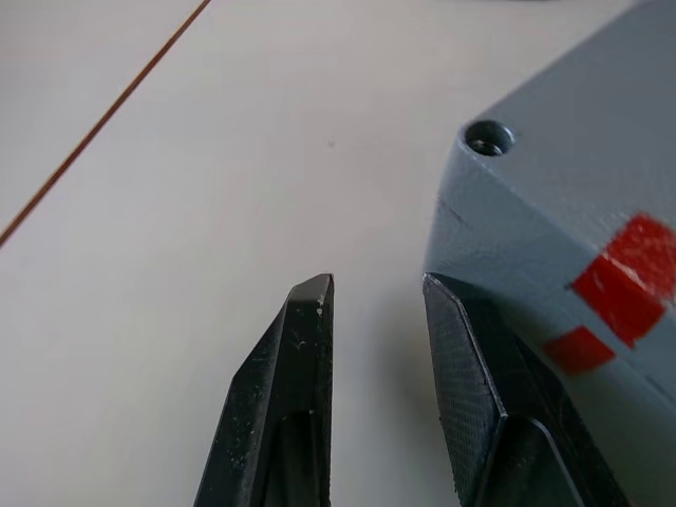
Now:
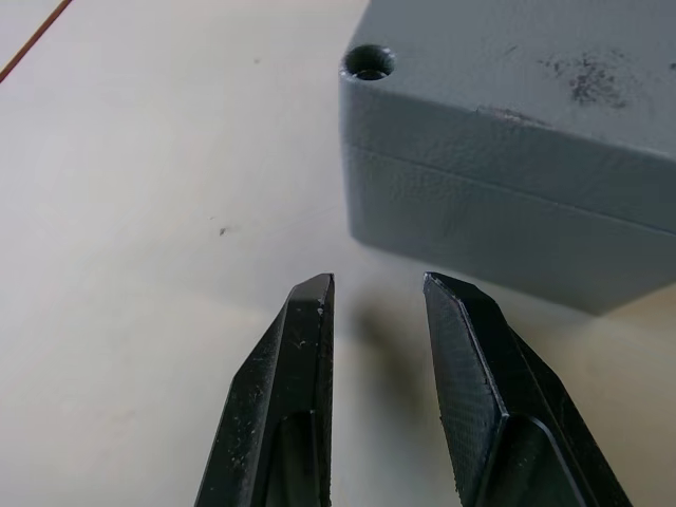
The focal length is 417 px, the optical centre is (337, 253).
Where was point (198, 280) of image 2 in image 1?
hidden
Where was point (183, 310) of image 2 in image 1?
hidden
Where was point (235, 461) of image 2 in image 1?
on the gripper
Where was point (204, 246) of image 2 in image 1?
hidden
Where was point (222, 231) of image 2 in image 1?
hidden
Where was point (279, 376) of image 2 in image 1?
on the gripper
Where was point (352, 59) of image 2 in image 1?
moved
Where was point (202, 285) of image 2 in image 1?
hidden
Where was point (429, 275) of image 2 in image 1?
on the gripper
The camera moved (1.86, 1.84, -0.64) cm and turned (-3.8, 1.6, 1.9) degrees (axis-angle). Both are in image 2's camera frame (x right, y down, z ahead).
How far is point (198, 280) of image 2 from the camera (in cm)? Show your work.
In image 1: hidden, so can't triangulate
Estimated depth ≈ 10.9 cm
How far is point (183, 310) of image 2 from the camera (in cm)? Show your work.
In image 1: hidden, so can't triangulate
Estimated depth ≈ 10.6 cm
